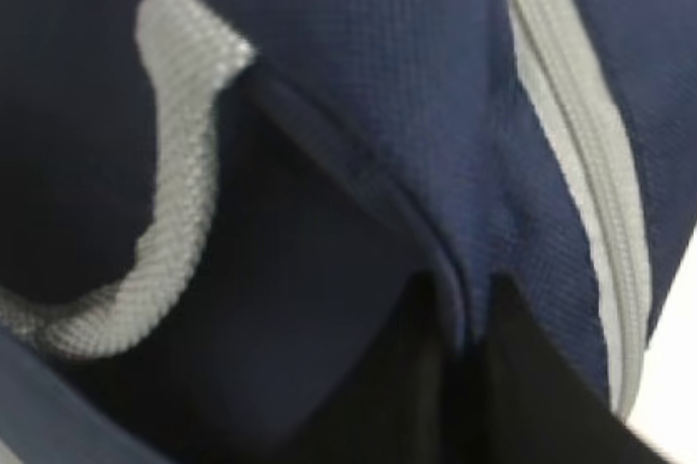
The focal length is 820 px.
Straight-line range from the fingertips to the bag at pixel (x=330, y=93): 4.6 cm.
